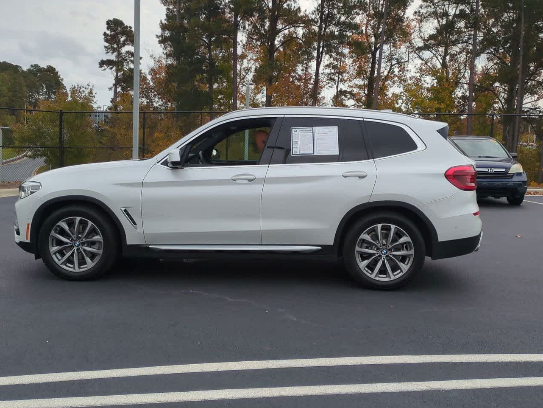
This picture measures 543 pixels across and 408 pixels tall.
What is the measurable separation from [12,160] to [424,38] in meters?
42.5

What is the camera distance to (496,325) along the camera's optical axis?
482 centimetres

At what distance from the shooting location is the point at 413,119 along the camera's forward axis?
600 cm

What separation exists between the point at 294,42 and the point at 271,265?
34.7 m

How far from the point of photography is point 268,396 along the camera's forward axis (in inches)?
132

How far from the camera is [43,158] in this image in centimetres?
3085

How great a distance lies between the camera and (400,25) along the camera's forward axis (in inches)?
1659

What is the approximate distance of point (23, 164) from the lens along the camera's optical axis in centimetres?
5836

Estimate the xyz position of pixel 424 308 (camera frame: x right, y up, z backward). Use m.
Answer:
(1.42, -0.97, -5.30)

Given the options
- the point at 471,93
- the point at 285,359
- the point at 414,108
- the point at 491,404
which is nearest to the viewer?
the point at 491,404

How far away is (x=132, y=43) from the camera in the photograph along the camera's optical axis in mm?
75282

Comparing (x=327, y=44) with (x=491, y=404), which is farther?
(x=327, y=44)

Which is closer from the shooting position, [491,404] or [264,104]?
[491,404]

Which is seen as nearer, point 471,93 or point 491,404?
point 491,404

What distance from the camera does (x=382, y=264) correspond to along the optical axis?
19.1 ft

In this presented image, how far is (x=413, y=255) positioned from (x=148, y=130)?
30456 millimetres

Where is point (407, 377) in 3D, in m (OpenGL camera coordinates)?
(0.88, -1.12, -3.67)

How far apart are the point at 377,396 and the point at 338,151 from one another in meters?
3.02

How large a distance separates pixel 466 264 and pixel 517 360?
3391 mm

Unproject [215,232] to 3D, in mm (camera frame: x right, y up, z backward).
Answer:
(-571, -287, -5806)

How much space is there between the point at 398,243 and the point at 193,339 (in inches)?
97.3

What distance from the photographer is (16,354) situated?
3945mm

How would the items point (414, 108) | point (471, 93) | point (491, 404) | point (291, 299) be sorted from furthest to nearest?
point (414, 108) → point (471, 93) → point (291, 299) → point (491, 404)
